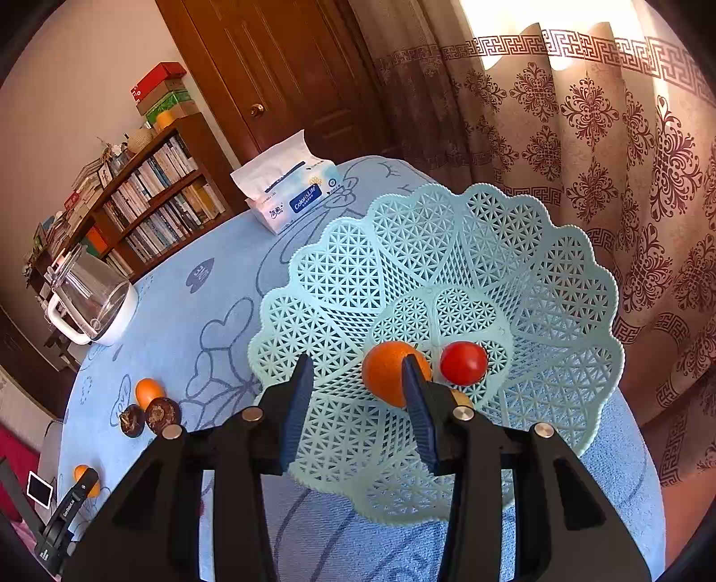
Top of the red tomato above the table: 24 millimetres
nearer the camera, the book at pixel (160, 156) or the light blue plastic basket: the light blue plastic basket
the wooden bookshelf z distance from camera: 1044 millimetres
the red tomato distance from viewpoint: 140 millimetres
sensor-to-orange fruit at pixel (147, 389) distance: 211 millimetres
